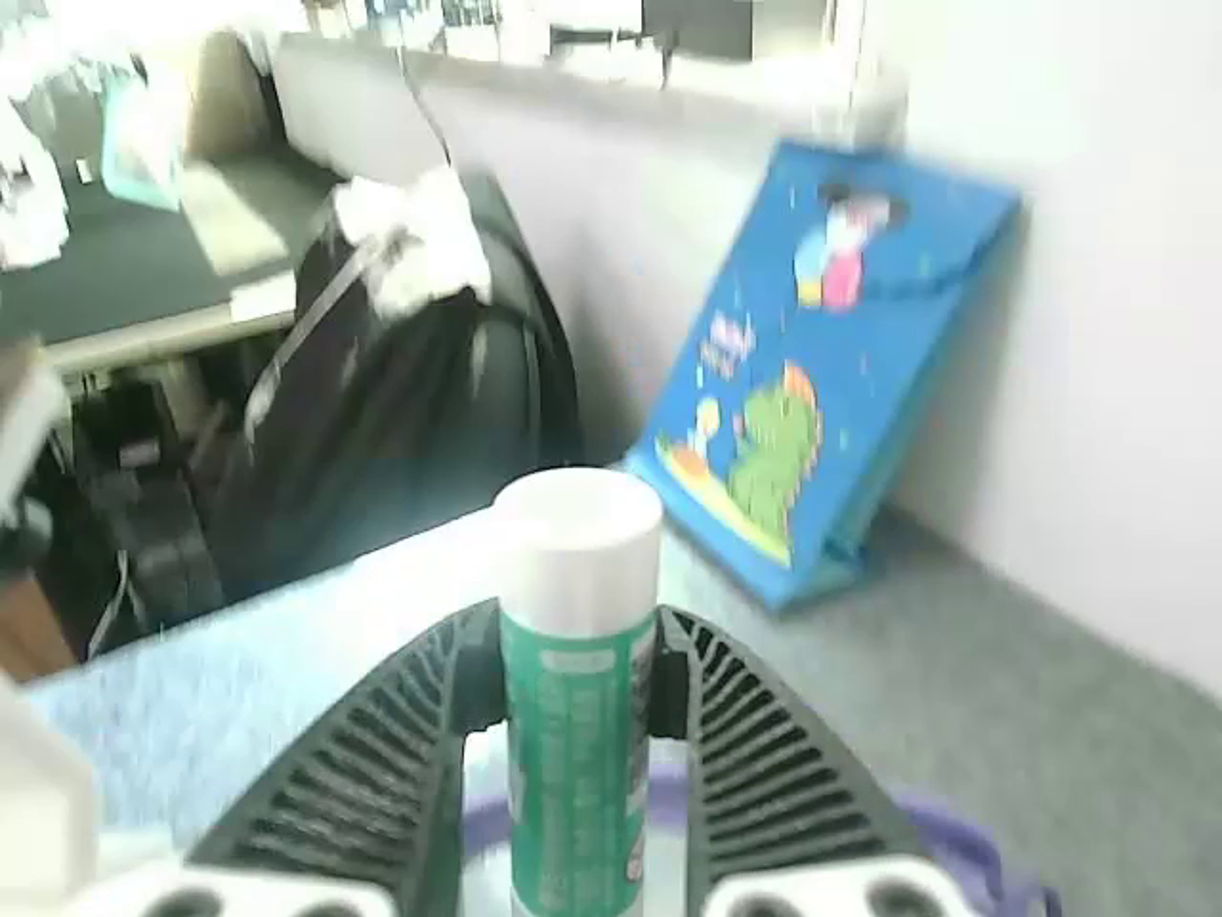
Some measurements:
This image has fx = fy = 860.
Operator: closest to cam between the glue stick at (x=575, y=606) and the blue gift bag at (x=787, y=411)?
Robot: the glue stick
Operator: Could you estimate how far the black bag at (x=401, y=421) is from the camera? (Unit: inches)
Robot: around 31.2 in
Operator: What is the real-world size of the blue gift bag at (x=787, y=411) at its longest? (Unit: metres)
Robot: around 0.269 m
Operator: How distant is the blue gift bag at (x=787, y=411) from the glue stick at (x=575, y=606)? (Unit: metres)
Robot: around 0.459 m
